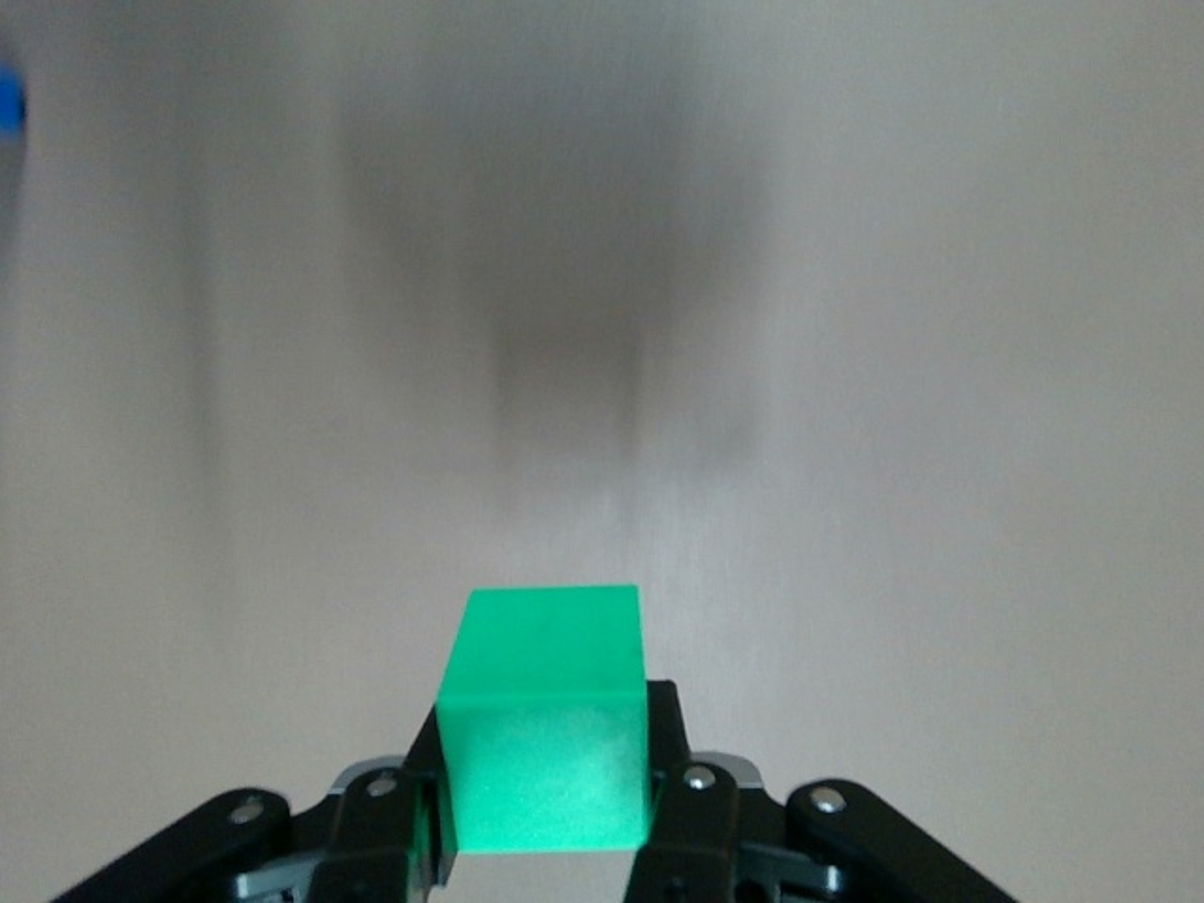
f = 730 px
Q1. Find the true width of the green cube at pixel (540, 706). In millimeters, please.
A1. Approximately 36 millimeters.

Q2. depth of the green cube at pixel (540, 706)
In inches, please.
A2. Approximately 4.9 inches.

